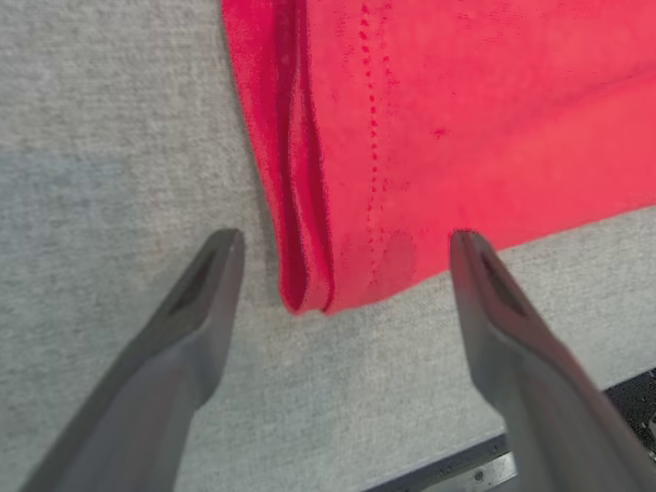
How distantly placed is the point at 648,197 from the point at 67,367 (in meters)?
0.17

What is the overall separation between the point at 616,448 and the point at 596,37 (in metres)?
0.11

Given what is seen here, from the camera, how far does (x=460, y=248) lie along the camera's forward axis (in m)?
0.10

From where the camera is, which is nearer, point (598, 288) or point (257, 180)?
point (257, 180)

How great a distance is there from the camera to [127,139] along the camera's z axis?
101 mm

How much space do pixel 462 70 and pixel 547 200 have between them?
49 millimetres

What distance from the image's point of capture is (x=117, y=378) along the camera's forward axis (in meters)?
0.07

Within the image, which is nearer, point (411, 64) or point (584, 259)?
point (411, 64)

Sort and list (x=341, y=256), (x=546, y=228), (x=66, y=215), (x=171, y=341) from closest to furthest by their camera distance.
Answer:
(x=171, y=341) < (x=66, y=215) < (x=341, y=256) < (x=546, y=228)

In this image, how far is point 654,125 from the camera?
157 mm

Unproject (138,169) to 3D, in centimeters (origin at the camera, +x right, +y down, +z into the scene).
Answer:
(-3.8, -1.5, 10.3)

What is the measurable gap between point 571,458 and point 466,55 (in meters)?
0.09

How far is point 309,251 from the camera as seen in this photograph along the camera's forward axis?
0.12 m

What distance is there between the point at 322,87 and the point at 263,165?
0.02 m

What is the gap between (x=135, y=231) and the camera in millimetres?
106

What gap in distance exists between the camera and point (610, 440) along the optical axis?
0.209ft

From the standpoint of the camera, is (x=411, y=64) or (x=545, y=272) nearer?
(x=411, y=64)

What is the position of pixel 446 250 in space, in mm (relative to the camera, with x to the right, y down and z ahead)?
(31, 1, 138)

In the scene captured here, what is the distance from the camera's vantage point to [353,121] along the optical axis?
0.11 metres

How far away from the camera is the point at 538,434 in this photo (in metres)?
0.07

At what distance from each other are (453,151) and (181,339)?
0.270ft

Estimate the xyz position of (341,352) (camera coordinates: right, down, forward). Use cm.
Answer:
(0.4, 2.7, 13.5)

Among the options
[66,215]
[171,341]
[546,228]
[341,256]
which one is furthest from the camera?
[546,228]
